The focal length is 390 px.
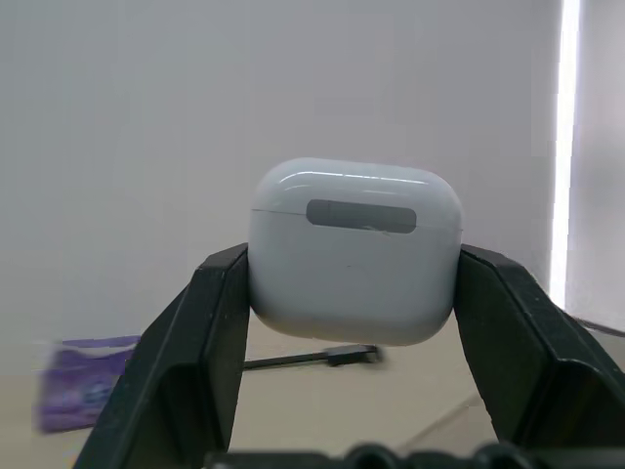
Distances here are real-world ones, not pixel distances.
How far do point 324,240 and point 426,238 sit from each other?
0.023m

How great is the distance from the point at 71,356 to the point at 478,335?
15.78 inches

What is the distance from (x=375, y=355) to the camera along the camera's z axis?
1.699 feet

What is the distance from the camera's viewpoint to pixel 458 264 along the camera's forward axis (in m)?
0.091

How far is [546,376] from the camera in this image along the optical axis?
0.061 meters

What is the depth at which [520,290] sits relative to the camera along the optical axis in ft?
0.230

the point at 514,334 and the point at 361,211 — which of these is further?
the point at 361,211

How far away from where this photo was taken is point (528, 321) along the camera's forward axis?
6.4 centimetres

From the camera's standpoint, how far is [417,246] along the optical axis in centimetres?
8.7

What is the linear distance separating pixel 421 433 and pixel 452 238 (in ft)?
1.103

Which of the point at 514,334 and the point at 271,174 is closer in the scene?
the point at 514,334

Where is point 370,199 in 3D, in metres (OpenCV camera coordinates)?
(0.013, -0.008, 0.087)

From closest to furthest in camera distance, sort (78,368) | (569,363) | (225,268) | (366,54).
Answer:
(569,363), (225,268), (78,368), (366,54)

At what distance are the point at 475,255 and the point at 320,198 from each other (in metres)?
0.037

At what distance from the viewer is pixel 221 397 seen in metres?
0.067

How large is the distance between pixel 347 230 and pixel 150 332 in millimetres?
46

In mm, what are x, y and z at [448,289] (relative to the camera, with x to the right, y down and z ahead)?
(31, 12, 89)

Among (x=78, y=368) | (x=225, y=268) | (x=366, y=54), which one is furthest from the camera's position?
(x=366, y=54)

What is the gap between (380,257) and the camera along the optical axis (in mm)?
88

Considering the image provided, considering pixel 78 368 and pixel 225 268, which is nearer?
pixel 225 268

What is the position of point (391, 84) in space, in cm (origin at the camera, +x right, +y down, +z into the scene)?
(16.3, -31.6, 79.2)

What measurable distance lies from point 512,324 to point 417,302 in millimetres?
24

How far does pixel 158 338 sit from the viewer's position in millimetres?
64
